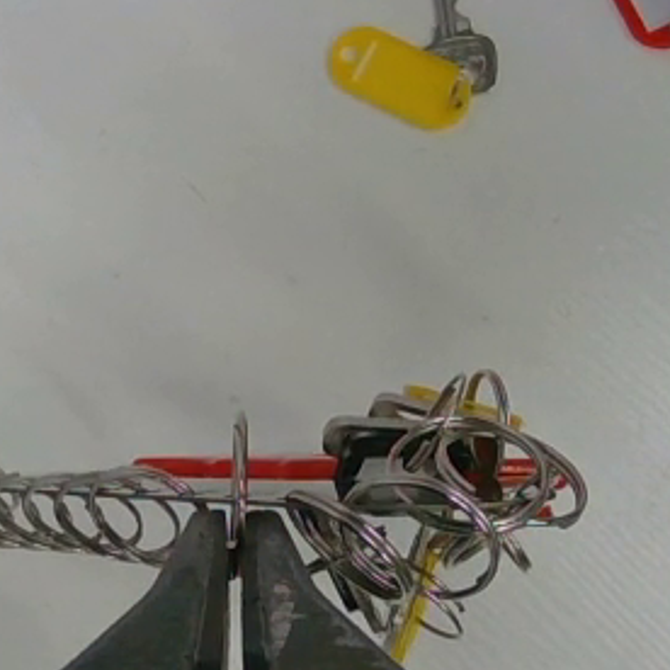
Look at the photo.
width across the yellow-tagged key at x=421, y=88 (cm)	2.1
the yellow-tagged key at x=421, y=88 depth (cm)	30.3
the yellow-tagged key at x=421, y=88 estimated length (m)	0.048
